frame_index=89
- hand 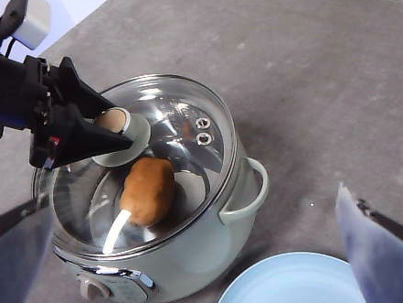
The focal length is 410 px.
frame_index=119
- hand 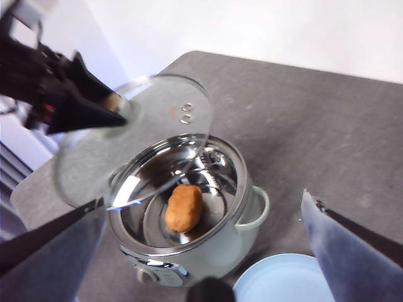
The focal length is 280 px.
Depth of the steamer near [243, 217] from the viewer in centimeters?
41.0 cm.
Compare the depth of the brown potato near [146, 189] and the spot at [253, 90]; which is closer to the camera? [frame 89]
The brown potato near [146, 189].
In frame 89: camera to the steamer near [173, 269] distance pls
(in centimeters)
42.3 cm.
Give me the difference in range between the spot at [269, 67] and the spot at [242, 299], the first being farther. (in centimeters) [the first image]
22.8 cm.
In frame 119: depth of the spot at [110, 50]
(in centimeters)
148.3 cm.
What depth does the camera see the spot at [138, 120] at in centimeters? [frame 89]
43.9 cm.
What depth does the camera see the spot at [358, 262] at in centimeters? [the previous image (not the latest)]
12.1 cm.
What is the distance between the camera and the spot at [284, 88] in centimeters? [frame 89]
65.2 cm.
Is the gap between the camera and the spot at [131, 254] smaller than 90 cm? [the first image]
Yes.
